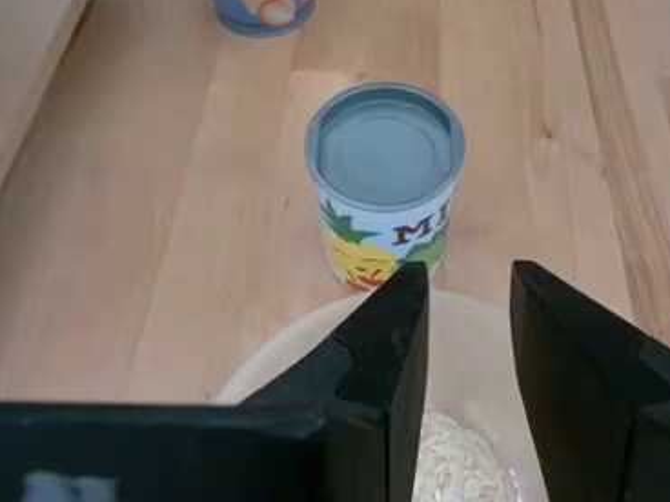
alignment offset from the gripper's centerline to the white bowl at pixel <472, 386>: right 16 millimetres, then down 120 millimetres
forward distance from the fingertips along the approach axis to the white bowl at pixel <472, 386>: 118 millimetres
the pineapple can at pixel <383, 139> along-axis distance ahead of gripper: 135 millimetres
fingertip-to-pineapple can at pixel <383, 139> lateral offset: left 22 millimetres
